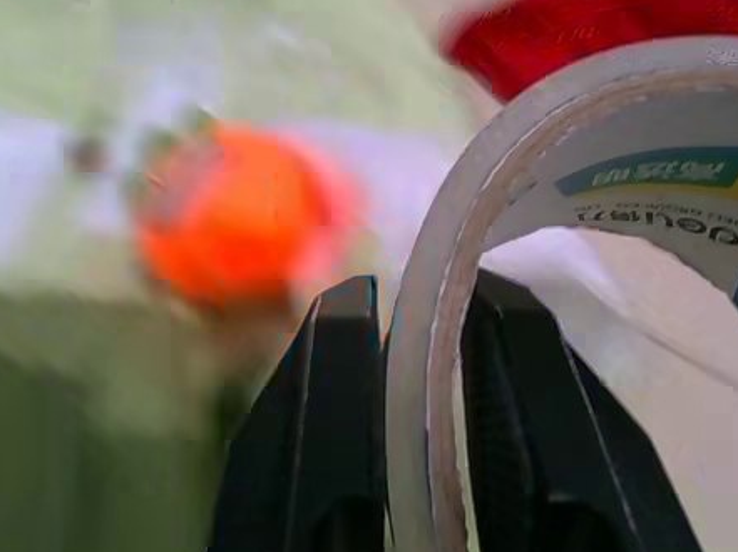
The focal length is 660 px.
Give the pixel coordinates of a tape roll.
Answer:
[638,355]

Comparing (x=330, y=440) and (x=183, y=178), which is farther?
(x=183, y=178)

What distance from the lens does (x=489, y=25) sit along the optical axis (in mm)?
342

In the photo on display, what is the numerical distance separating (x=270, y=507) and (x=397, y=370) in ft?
0.065

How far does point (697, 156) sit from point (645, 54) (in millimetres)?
21

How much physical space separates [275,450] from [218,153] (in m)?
0.168

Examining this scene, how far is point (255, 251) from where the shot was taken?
0.207m

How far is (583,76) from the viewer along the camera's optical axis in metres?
0.081

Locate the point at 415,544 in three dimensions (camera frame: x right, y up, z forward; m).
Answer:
(0.005, -0.027, 0.068)

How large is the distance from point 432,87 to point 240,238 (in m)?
0.141

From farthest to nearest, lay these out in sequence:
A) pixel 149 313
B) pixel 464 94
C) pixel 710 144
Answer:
pixel 464 94, pixel 149 313, pixel 710 144

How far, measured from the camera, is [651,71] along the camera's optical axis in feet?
0.263

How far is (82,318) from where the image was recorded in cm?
20.8

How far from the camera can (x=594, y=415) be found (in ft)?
0.216

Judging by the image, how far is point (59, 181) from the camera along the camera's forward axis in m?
0.239

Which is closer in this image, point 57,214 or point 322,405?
point 322,405

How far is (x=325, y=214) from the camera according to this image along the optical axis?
8.36 inches

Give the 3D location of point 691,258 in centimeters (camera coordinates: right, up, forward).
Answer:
(5.6, 0.3, 11.4)
